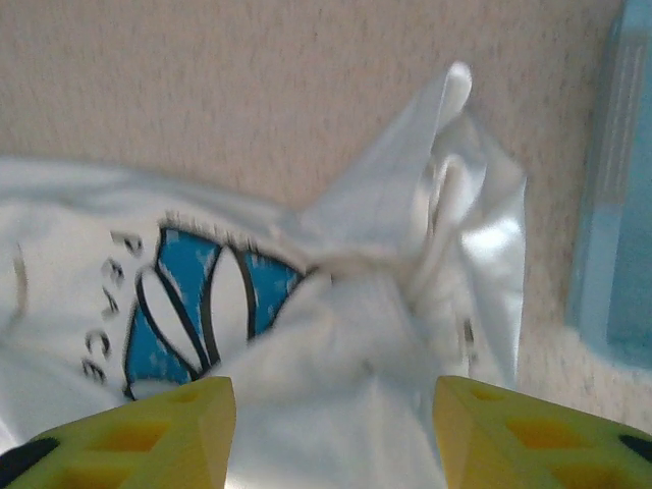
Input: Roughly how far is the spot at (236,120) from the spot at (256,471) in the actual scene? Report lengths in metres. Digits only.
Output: 0.249
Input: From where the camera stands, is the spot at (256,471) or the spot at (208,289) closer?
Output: spot at (256,471)
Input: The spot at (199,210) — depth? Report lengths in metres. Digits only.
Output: 0.297
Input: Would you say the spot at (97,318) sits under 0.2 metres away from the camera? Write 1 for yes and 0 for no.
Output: 0
